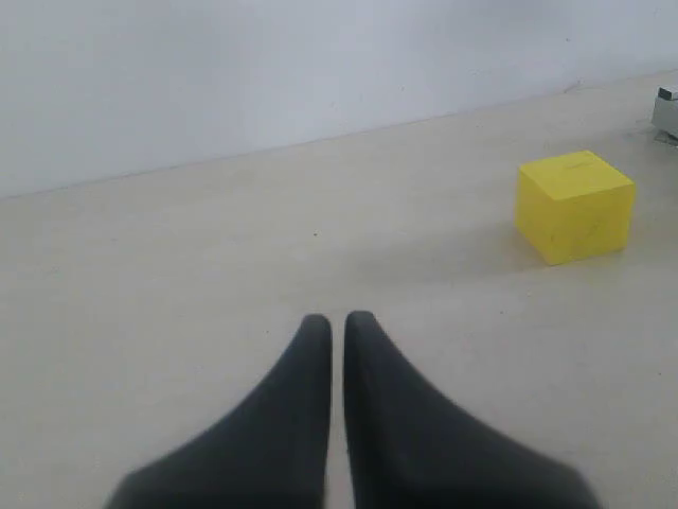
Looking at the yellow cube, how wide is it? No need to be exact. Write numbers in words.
nine centimetres
